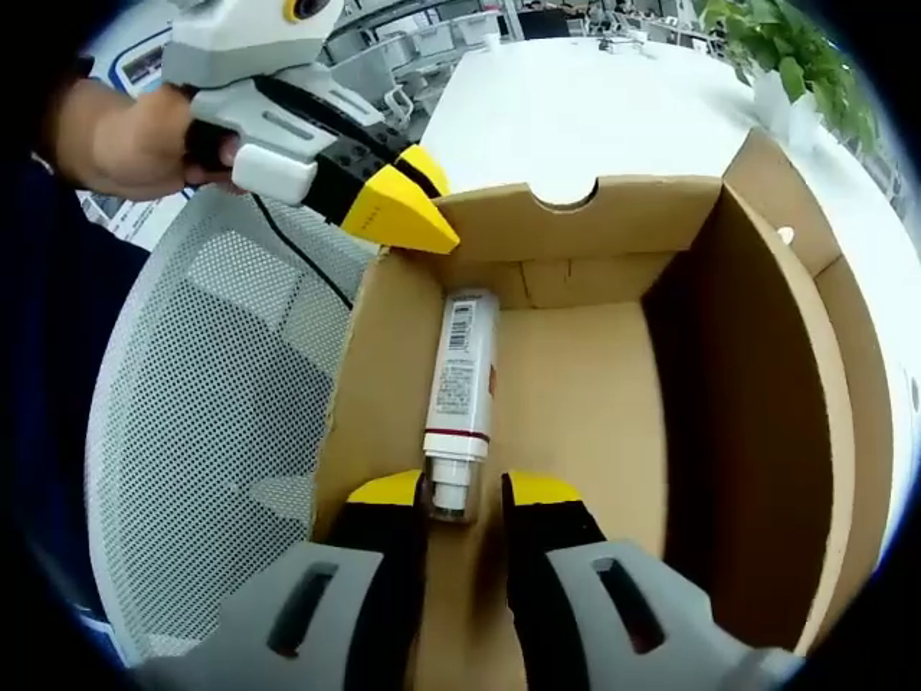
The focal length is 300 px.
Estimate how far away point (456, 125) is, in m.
0.363
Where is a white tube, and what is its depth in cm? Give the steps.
Location: (455, 445)
Opposite edges: (431, 399), (491, 409)
Apparent size = √((491 - 431)² + (409 - 399)²) = 61 px
Real size ≈ 2.8 cm
Depth = focal length × real size / apparent size = 300 × 2.8 / 61 = 13.8 cm
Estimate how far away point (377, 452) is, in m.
0.108
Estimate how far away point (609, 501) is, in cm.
11.8
